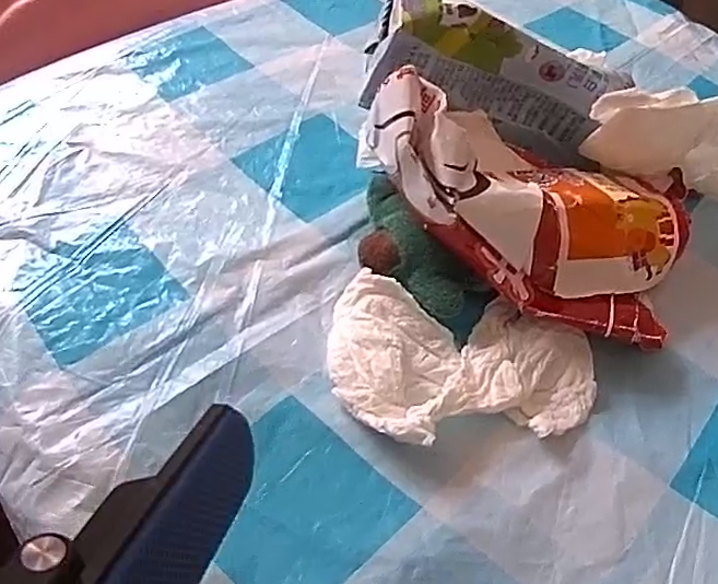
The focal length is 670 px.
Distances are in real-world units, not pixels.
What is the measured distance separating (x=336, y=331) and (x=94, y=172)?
137 millimetres

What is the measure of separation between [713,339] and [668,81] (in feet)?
0.686

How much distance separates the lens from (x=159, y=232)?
0.258 meters

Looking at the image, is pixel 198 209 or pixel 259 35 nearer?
pixel 198 209

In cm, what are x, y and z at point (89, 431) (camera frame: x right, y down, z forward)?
(-8.6, 4.4, 19.7)

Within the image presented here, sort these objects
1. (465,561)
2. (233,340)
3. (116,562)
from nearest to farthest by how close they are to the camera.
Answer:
(116,562), (465,561), (233,340)

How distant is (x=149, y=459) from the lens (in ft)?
0.634

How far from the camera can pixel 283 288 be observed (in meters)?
0.245

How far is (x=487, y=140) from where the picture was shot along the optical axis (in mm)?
260

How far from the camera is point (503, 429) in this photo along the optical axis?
210 mm

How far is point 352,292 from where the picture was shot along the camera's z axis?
0.232 metres

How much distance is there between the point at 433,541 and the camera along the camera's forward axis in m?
0.183

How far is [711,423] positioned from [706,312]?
56mm

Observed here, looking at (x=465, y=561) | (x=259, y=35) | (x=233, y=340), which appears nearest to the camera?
(x=465, y=561)

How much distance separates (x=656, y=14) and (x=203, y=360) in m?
0.409

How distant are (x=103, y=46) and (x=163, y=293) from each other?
19.1 centimetres

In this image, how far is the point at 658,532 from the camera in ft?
0.602

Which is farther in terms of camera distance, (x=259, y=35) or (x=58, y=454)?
(x=259, y=35)

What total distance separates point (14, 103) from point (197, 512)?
0.938 feet

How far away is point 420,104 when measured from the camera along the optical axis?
8.81 inches

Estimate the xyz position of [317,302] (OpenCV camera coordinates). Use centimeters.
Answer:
(-1.5, 0.4, 24.2)

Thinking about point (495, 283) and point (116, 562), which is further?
point (495, 283)

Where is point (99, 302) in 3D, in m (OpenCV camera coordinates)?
(-0.094, 0.005, 0.231)
